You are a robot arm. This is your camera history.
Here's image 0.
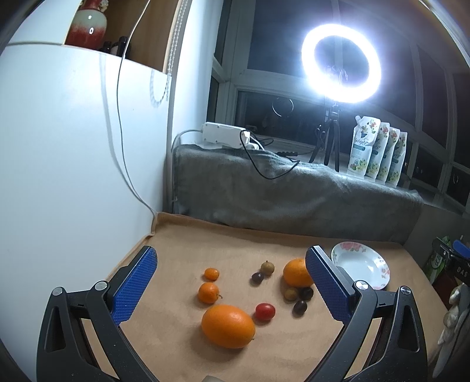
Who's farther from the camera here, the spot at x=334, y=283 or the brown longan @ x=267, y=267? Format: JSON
{"answer": "brown longan @ x=267, y=267"}

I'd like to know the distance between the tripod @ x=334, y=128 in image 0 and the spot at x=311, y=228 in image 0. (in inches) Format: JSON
{"answer_in": 12.1}

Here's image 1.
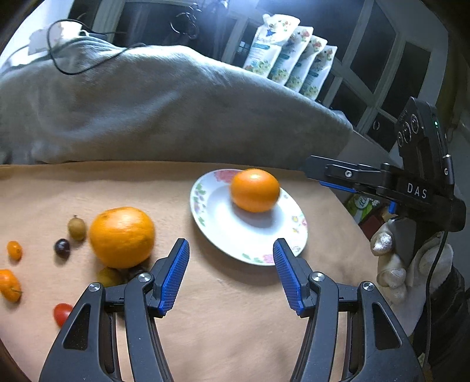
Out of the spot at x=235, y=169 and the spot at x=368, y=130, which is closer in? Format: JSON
{"answer": "spot at x=235, y=169"}

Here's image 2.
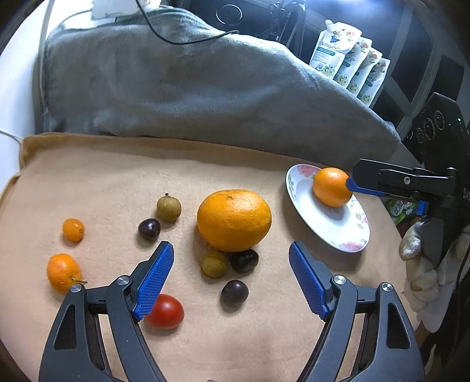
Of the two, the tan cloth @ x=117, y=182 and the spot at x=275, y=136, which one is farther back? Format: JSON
{"answer": "spot at x=275, y=136"}

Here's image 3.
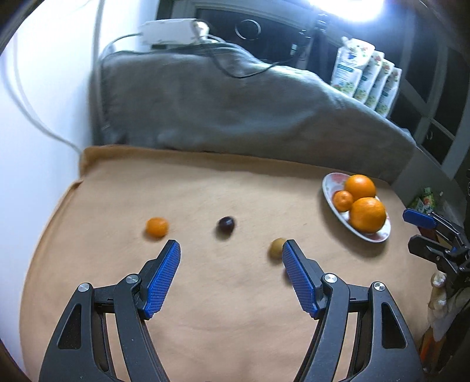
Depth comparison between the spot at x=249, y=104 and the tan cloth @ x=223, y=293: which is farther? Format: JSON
{"answer": "spot at x=249, y=104"}

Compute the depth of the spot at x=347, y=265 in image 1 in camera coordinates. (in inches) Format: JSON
{"answer_in": 10.2}

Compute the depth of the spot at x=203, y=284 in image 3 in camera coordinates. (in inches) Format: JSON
{"answer_in": 7.0}

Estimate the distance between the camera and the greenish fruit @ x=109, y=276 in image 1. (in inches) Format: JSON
{"answer_in": 5.2}

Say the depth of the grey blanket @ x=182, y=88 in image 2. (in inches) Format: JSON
{"answer_in": 7.9}

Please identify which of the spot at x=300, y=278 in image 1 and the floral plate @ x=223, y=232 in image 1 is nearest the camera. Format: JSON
{"answer": "spot at x=300, y=278 in image 1"}

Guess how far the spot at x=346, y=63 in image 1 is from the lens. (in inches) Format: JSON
{"answer_in": 36.3}

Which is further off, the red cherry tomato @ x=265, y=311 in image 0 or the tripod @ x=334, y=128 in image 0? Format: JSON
{"answer": "tripod"}

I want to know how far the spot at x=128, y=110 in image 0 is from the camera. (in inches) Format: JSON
{"answer_in": 10.0}

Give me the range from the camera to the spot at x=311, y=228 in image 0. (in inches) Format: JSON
{"answer_in": 16.8}

